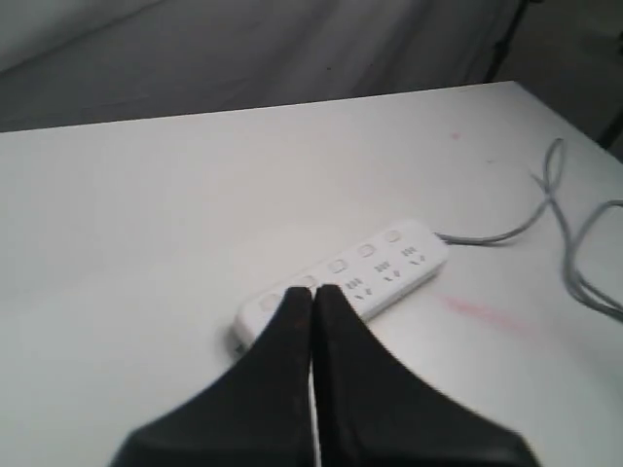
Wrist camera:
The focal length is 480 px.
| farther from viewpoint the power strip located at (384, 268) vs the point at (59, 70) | point at (59, 70) |
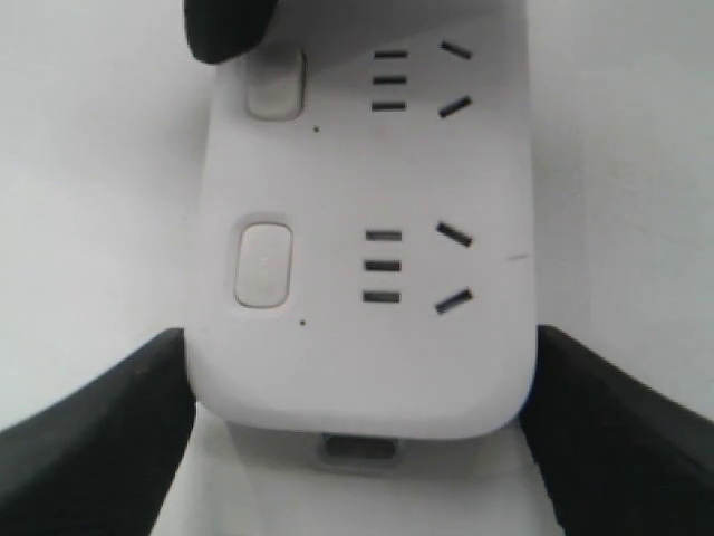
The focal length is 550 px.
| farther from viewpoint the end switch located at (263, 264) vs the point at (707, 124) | point at (707, 124) |
